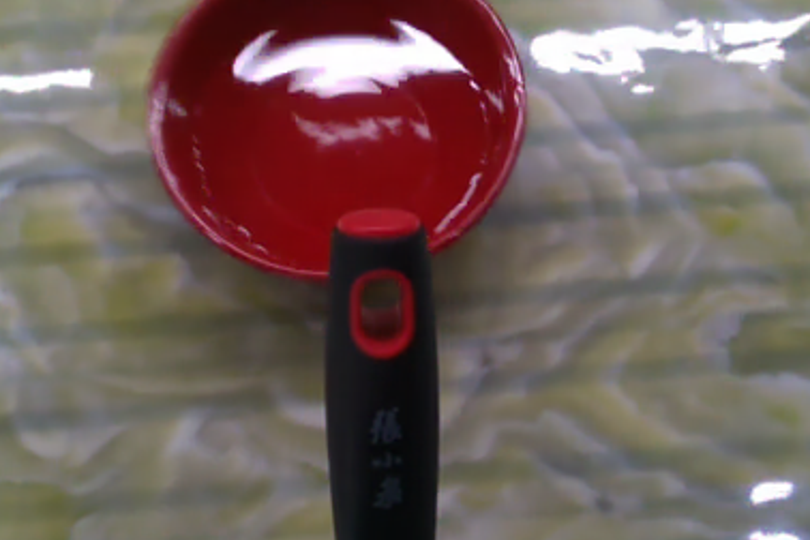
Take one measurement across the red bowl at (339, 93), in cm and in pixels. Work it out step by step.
Physical size ≈ 16.1 cm
Opposite edges: (151, 129), (523, 129)
Size in pixels = 523 − 151 = 372 px
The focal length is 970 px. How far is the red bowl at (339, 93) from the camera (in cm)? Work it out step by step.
Distance = focal length × physical size ÷ size in pixels = 970 × 16.1 ÷ 372 = 42.0 cm
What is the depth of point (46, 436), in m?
0.436
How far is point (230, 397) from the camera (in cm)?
43.9
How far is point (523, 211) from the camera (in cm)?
45.8
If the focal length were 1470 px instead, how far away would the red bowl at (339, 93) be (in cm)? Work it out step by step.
Distance = focal length × physical size ÷ size in pixels = 1470 × 16.1 ÷ 372 = 63.6 cm
